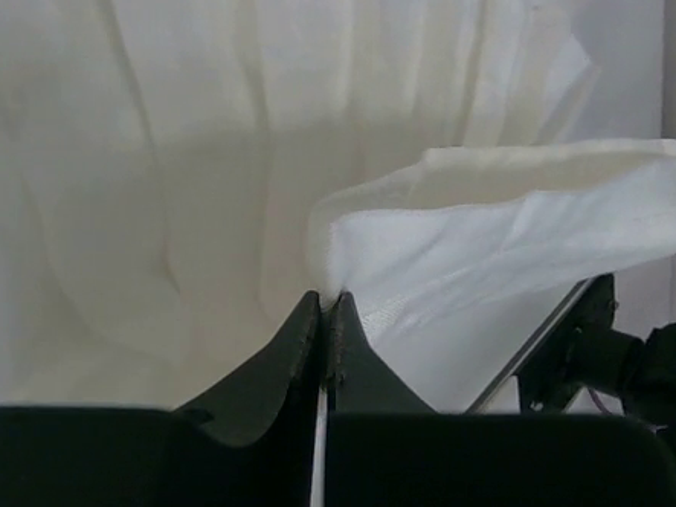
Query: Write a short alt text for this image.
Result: Black gripper fingers holding a fold of white cloth.
Query: Depth-wise, which is further back, the surface at <138, 23> or the surface at <278, 277>?
Result: the surface at <278, 277>
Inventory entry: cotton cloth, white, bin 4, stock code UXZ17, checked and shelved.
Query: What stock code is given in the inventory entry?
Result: The stock code is UXZ17.
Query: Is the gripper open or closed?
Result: The gripper is closed, with its fingertips together on the fabric.
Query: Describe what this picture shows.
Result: A dark two-fingered gripper pinches a piece of white fabric, with more pale, wrinkled cloth behind it and some black equipment at the lower right.
